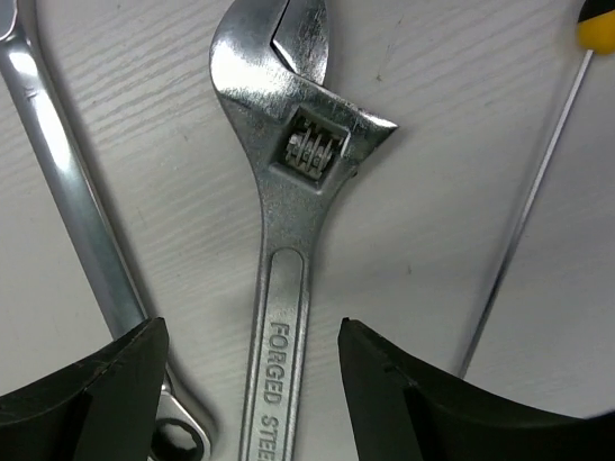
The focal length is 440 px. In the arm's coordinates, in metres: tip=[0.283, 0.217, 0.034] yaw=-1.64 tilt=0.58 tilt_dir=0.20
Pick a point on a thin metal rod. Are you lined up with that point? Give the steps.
Thin metal rod: at (523, 218)
Going straight down, the gripper lands at: (265, 299)
Gap right in the image ≈ 0.090 m
Gap up in the image ≈ 0.034 m
Image right, in the arm's axes = (cos(yaw), sin(yaw)) = (cos(-1.64), sin(-1.64)) = (-0.069, -0.998)
Image up, in the arm's axes = (-sin(yaw), cos(yaw)) = (0.998, -0.069)
Move = gap right × image right + gap up × image up = 0.090 × (-0.069, -0.998) + 0.034 × (0.998, -0.069) = (0.028, -0.092) m
Target = tip + move = (0.283, 0.217) + (0.028, -0.092) = (0.311, 0.125) m
Length of the move = √(0.028² + (-0.092)²) = 0.096 m
Lined up (within 0.02 m)? 0.096 ≥ 0.02, so no
